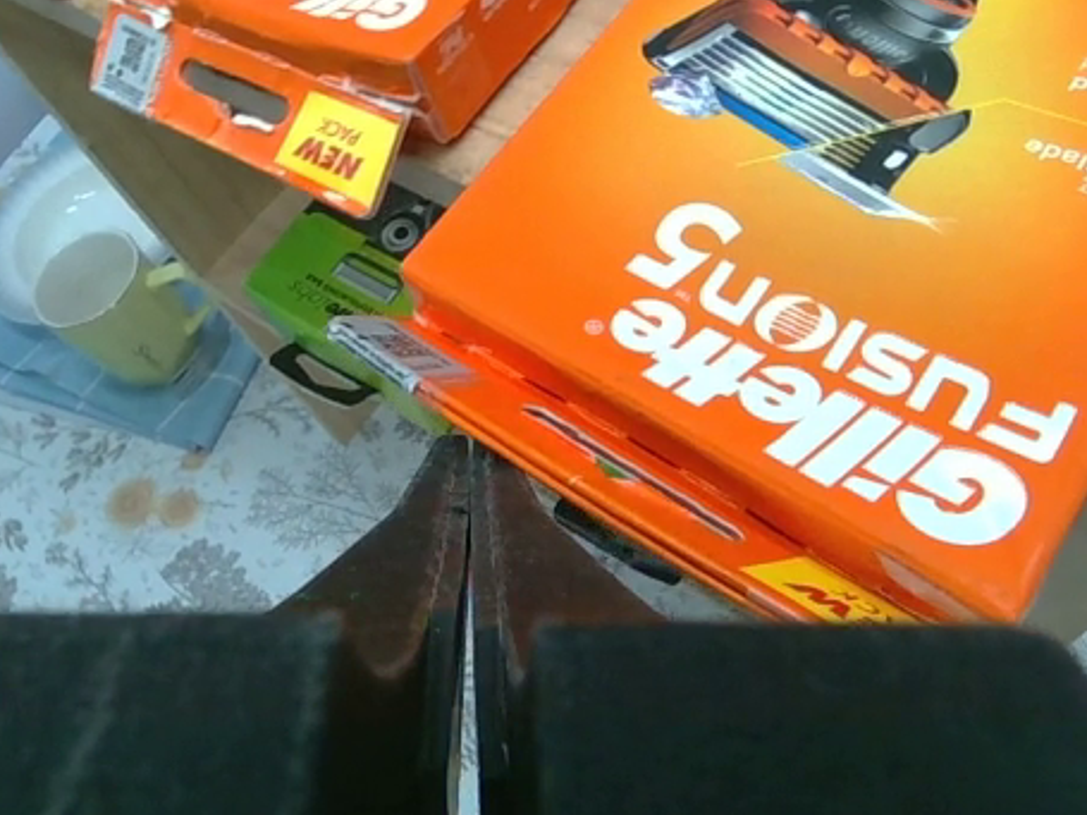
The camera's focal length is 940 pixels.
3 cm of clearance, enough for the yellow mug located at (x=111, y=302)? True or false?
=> False.
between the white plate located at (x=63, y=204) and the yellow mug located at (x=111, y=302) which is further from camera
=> white plate
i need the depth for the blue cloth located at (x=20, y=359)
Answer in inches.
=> 30.3
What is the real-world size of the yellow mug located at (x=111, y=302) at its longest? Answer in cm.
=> 11.7
